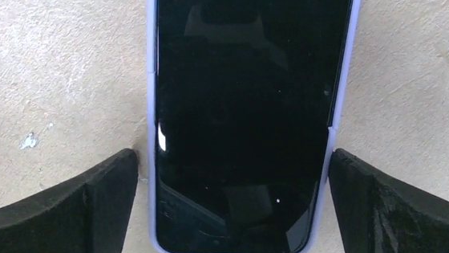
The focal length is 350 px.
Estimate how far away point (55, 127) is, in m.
0.15
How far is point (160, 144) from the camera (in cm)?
14.4
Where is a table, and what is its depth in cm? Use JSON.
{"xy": [10, 42], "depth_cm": 13.3}
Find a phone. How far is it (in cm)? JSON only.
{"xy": [243, 82], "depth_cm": 13.5}
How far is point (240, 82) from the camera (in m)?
0.14
